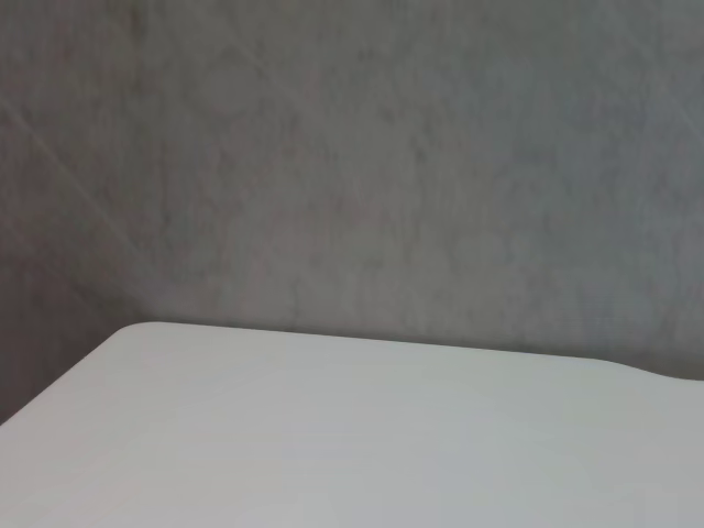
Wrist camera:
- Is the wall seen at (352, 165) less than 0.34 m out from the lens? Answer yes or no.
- No
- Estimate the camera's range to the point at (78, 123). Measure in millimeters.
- 535 mm
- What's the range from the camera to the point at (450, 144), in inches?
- 19.7 in
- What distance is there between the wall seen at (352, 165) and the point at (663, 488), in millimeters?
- 300 mm
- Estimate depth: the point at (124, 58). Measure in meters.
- 0.513 m
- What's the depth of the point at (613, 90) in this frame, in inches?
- 18.7 in
